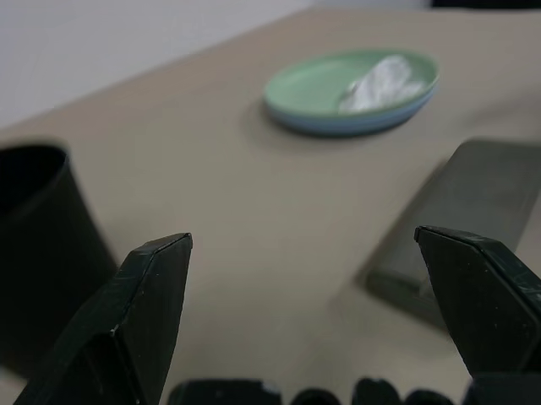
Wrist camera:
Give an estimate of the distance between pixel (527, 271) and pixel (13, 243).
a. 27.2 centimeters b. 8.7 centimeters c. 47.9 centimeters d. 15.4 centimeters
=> d.
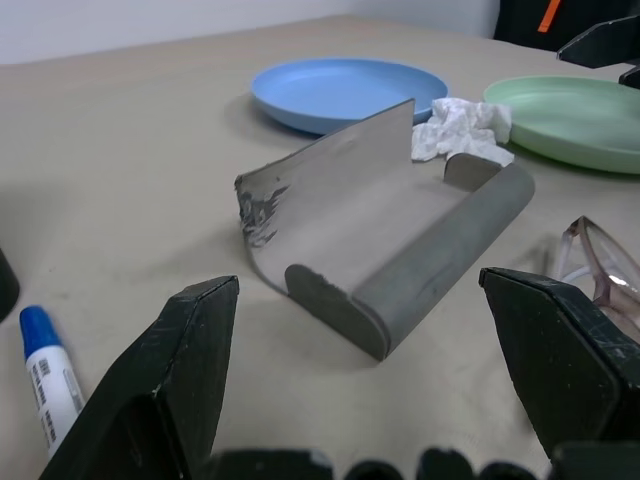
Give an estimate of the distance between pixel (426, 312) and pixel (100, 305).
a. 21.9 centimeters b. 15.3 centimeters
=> b.
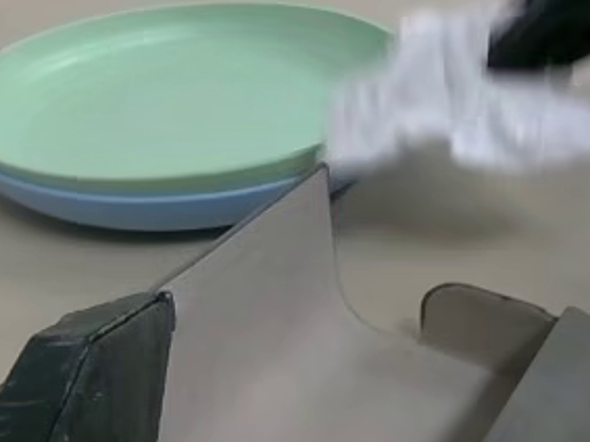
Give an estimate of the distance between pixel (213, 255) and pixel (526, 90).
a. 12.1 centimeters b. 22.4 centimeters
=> a.
